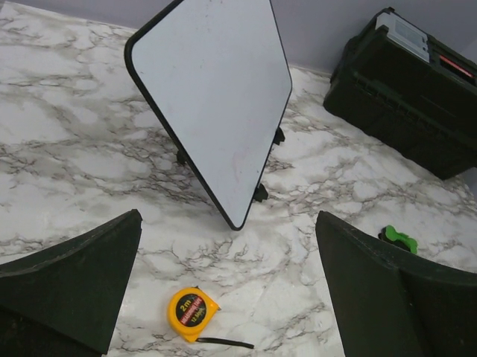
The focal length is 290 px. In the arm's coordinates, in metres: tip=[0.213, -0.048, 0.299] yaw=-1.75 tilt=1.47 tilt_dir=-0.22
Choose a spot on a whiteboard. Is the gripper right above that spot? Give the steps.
Whiteboard: at (206, 62)
Where the gripper would land: (158, 312)
Offset right in the image: about -0.004 m
Offset up in the image: about 0.265 m
Image right, in the arm's axes = (cos(yaw), sin(yaw)) = (cos(-1.75), sin(-1.75)) = (-0.178, -0.984)
Image up, in the arm's axes = (-sin(yaw), cos(yaw)) = (0.984, -0.178)
Move = offset right * image right + offset up * image up = -0.004 * (-0.178, -0.984) + 0.265 * (0.984, -0.178) = (0.261, -0.043) m
Target = tip + move = (0.213, -0.048) + (0.261, -0.043) = (0.474, -0.091) m
Length of the move = sqrt(0.261^2 + (-0.043)^2) = 0.265 m
Lined up (within 0.02 m)? 0.265 >= 0.02, so no
